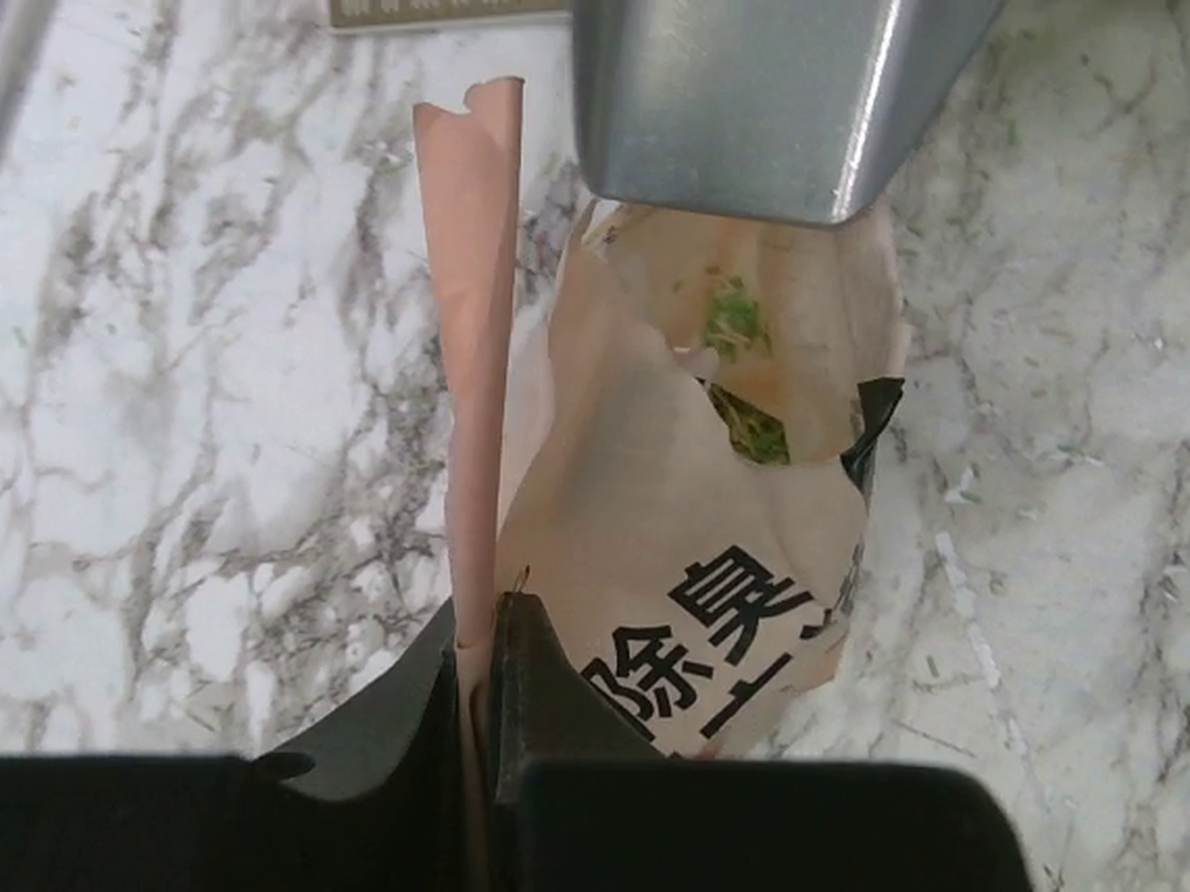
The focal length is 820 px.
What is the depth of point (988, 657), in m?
0.31
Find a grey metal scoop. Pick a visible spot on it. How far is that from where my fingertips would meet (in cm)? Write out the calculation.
Where the fingertips would meet: at (491, 613), depth ≈ 14.9 cm
Grey metal scoop: at (761, 109), depth ≈ 14.2 cm
Forward = object depth - fingertip depth = 14.2 - 14.9 = -0.7 cm
Right of the fingertips ≈ 4.8 cm
Down from the fingertips ≈ -8.9 cm
Total distance = √(forward² + right² + down²) = √((-0.7)² + 4.8² + (-8.9)²) = 10.1 cm
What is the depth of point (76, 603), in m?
0.45
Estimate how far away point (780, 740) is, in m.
0.34
